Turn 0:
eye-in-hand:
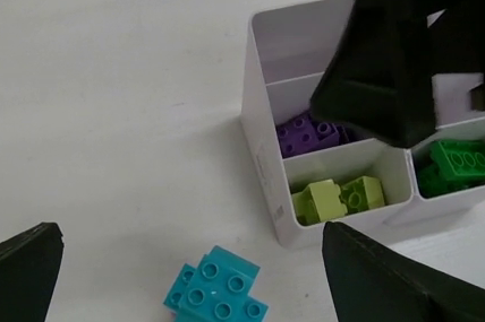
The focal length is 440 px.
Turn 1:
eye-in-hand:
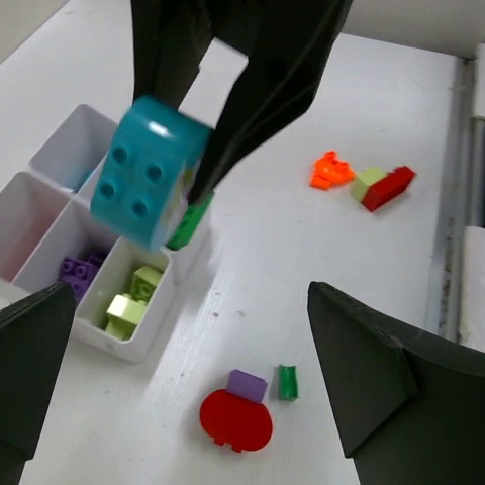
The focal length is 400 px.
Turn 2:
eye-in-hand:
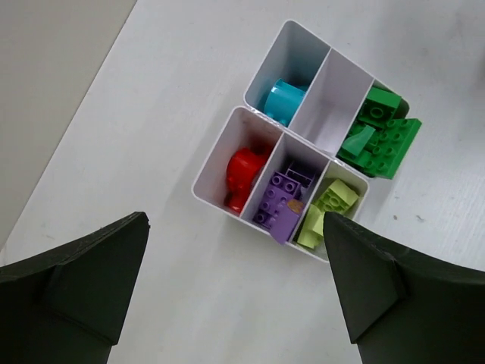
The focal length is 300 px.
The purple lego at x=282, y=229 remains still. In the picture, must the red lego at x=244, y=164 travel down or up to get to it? down
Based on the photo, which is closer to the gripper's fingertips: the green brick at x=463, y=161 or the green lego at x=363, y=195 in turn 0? the green lego
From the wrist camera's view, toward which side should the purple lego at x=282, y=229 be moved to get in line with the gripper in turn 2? left
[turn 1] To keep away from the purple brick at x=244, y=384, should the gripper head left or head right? left
